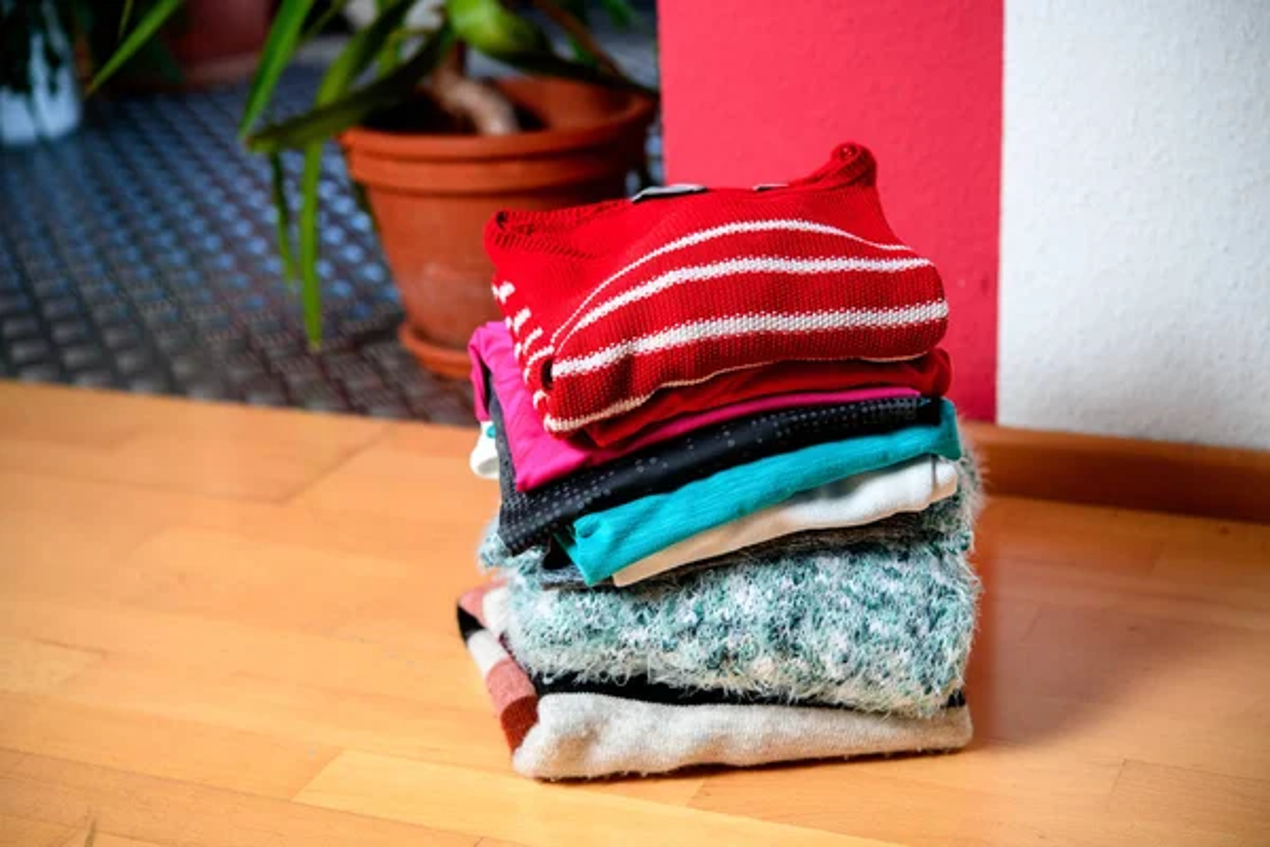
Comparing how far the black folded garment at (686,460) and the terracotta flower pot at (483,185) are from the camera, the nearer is the black folded garment.
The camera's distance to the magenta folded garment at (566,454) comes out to 1.27m.
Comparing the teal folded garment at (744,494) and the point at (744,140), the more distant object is the point at (744,140).
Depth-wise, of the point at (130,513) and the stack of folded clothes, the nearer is the stack of folded clothes.
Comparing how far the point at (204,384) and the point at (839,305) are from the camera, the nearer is the point at (839,305).
